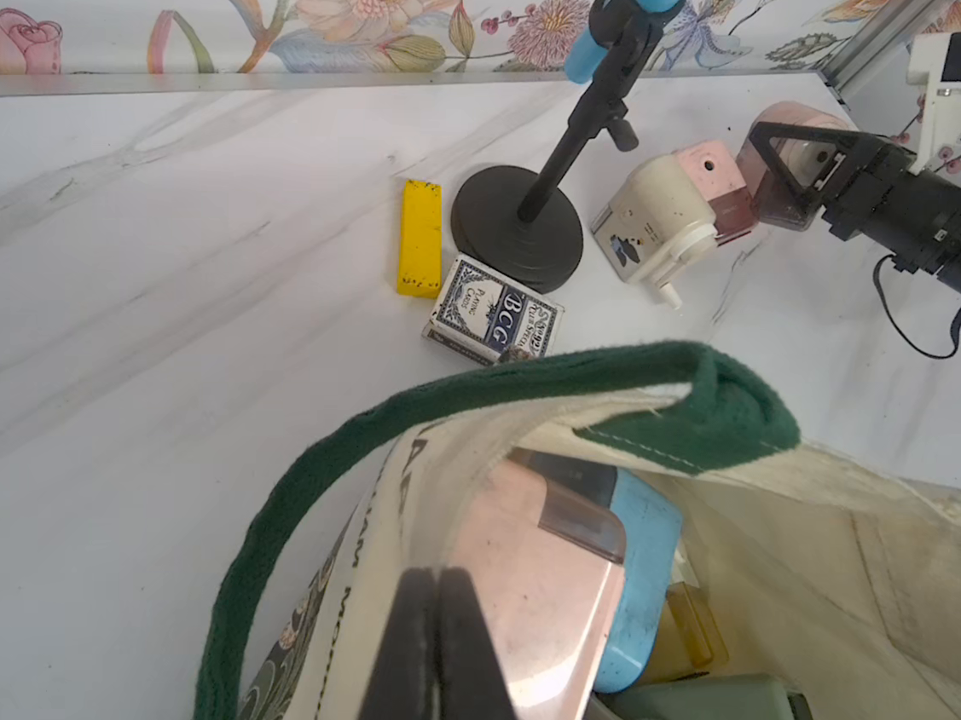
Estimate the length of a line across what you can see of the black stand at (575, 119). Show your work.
Actual size ≈ 18.9 cm
Edge pixels: (496, 269), (637, 2)
Apparent size = √((637 - 496)² + (269 - 2)²) = 302 px
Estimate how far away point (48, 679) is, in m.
0.27
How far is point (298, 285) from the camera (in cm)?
39.5
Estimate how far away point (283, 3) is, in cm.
45.4
